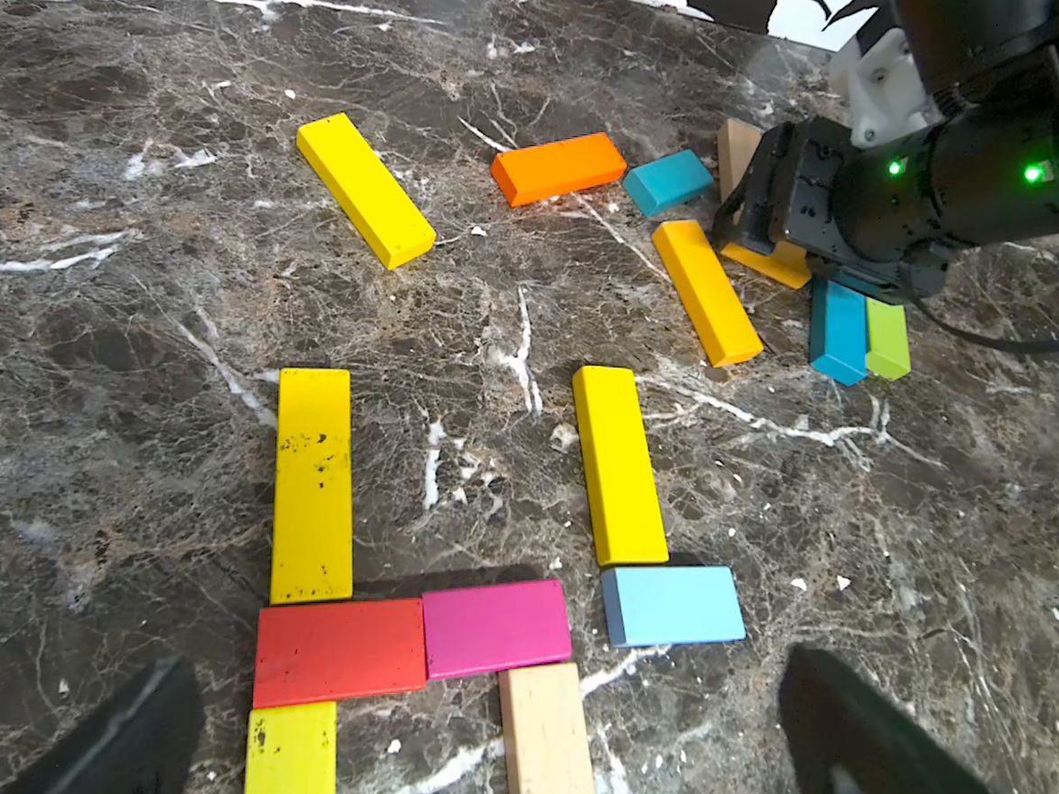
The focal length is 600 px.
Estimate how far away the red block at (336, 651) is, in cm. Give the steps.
Real size ≈ 5.9 cm
Endpoints: (256, 658), (424, 644)
Size in pixels = √((424 - 256)² + (658 - 644)²) = 169 px
Depth = focal length · real size / size in pixels = 600 · 5.9 / 169 = 20.9 cm
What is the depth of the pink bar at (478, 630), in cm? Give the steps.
Real size ≈ 5.9 cm
Endpoints: (425, 637), (567, 621)
Size in pixels = √((567 - 425)² + (637 - 621)²) = 143 px
Depth = focal length · real size / size in pixels = 600 · 5.9 / 143 = 24.8 cm
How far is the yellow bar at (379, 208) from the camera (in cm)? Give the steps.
Real size ≈ 9.3 cm
Endpoints: (317, 121), (415, 257)
Size in pixels = √((415 - 317)² + (257 - 121)²) = 168 px
Depth = focal length · real size / size in pixels = 600 · 9.3 / 168 = 33.2 cm
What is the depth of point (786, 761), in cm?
26.2
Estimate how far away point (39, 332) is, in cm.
25.3
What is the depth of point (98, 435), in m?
0.241
